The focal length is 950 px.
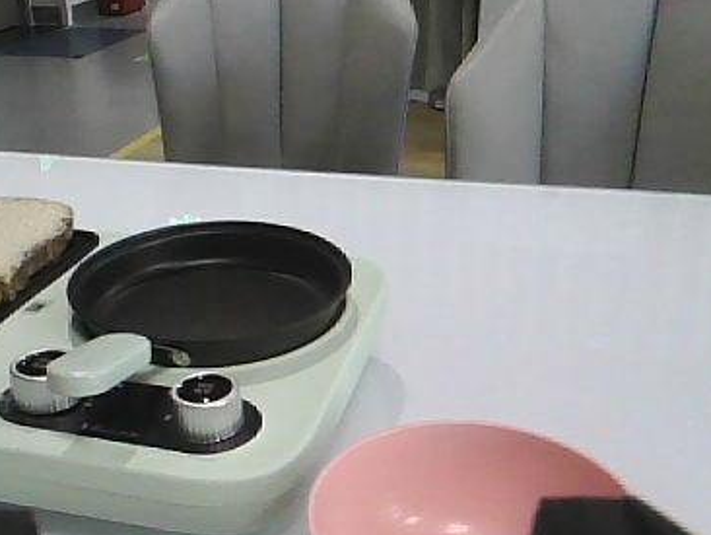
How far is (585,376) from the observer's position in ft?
1.978

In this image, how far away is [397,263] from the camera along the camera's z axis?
29.81 inches

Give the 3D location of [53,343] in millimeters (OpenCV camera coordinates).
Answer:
(-166, 41, 511)

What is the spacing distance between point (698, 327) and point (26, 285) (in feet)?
1.440

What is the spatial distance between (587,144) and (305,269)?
2.802 feet

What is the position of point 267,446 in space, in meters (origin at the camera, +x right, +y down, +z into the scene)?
(-0.039, 0.080, 0.422)

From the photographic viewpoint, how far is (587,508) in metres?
0.105

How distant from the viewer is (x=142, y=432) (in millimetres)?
431

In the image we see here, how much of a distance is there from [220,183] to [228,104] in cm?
94.6

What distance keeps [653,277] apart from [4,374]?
47.8 centimetres

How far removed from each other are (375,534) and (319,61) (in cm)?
150.3

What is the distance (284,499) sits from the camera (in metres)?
0.420

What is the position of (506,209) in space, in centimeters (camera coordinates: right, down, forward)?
(13.2, -5.1, 87.0)

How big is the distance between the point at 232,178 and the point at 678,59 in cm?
66.8

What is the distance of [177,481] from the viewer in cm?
40.3

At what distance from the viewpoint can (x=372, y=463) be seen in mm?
422

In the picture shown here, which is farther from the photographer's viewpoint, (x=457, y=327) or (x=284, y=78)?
(x=284, y=78)

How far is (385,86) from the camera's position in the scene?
1.752 m

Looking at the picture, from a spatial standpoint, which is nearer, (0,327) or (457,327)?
(0,327)

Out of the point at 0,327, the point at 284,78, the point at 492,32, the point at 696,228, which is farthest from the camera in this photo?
the point at 284,78

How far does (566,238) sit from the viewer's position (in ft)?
2.638

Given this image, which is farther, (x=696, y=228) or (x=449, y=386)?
(x=696, y=228)

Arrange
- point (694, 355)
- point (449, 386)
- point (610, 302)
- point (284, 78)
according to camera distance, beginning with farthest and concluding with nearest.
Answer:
point (284, 78)
point (610, 302)
point (694, 355)
point (449, 386)
